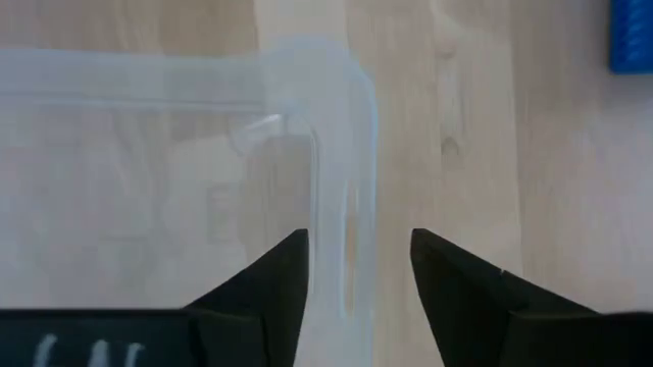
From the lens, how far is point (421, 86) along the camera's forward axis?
0.591 feet

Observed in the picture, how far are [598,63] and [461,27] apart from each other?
0.088 meters

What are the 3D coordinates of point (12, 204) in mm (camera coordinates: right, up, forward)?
(-152, -9, 158)

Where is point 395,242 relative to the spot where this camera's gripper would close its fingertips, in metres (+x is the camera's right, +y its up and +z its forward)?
(0.027, -0.013, 0.075)

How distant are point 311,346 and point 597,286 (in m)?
0.180

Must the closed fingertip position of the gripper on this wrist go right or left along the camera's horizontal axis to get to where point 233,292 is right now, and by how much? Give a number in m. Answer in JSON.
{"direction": "left", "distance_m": 0.029}

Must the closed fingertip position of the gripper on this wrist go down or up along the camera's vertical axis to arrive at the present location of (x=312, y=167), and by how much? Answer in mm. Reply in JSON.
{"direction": "up", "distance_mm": 28}

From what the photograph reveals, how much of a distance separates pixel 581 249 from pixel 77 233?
282 mm

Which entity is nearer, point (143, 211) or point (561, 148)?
point (143, 211)

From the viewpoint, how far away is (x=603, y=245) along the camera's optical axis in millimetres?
202

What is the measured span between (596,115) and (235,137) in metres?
0.210

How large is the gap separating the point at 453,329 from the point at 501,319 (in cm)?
2.0

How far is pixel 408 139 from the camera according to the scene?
0.594 ft

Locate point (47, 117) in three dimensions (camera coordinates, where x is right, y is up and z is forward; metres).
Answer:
(-0.134, 0.032, 0.157)

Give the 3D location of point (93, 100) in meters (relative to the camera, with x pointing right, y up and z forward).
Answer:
(-0.114, 0.041, 0.159)

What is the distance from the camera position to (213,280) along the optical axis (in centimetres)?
17.3

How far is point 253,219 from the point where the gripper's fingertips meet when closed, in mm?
81

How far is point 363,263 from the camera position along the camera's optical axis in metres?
0.183

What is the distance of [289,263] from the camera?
7.7 centimetres

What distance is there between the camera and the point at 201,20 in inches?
6.41

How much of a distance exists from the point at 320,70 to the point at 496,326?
0.475 ft

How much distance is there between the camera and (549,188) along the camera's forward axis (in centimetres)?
19.5

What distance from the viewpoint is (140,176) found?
0.165 m

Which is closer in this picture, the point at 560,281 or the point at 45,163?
the point at 45,163
